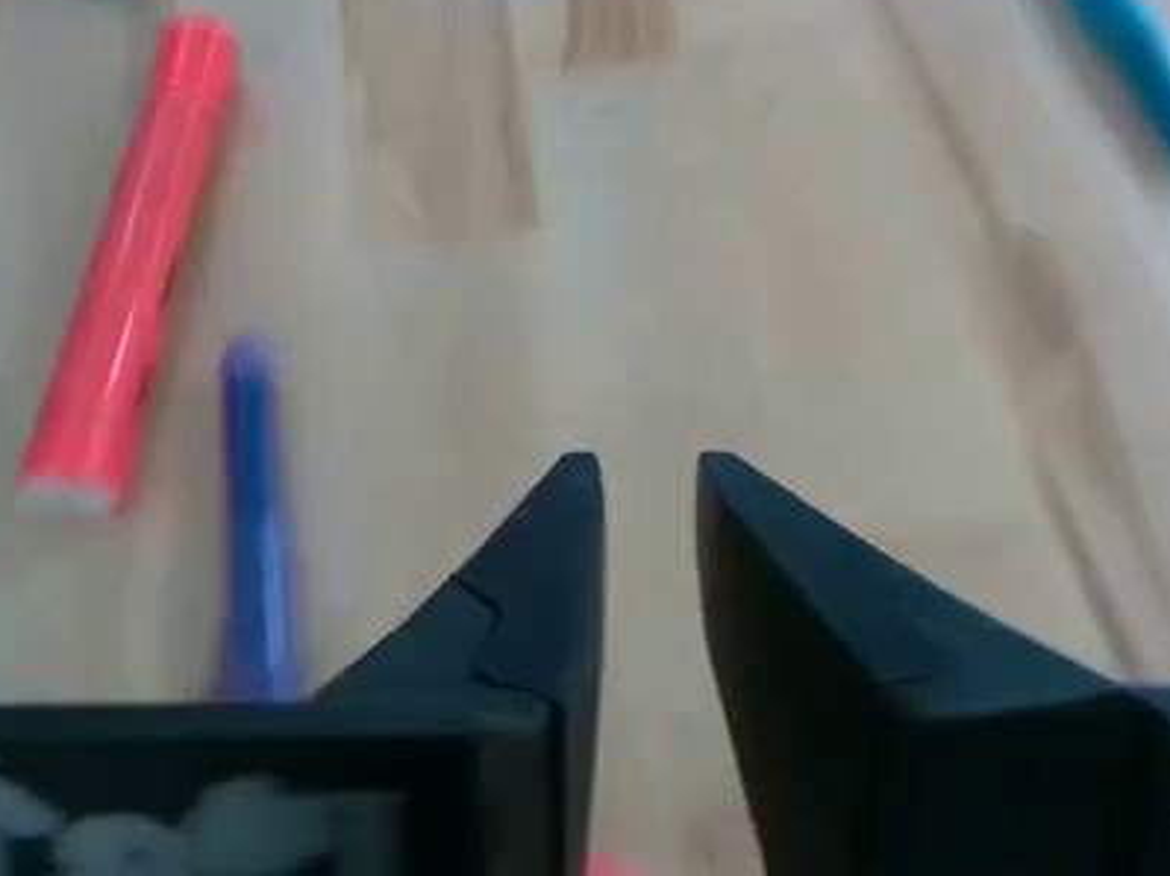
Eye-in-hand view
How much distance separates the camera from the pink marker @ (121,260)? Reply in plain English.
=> 19.6 cm or so.
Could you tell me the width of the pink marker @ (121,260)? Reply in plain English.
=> I'd say 1.7 cm.
